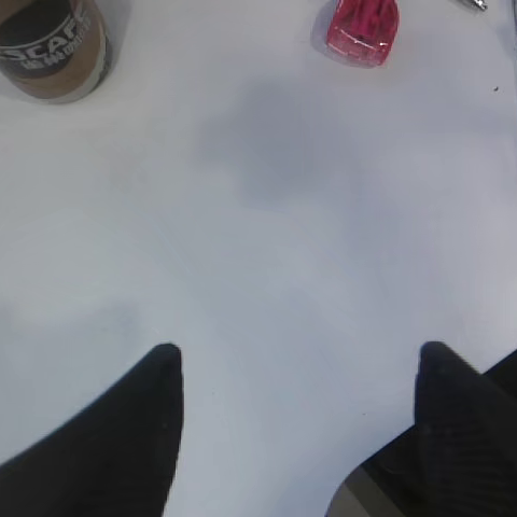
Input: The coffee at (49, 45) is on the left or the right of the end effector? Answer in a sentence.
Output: With the gripper as reference, the coffee at (49, 45) sits to the left.
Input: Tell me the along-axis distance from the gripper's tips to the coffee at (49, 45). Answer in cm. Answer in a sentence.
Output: In the pointing direction, the distance still to close between the jaws and the coffee at (49, 45) is 15 cm.
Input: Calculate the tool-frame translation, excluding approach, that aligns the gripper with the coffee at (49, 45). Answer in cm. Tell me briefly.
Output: Go 11 cm to the left and 7 cm up.
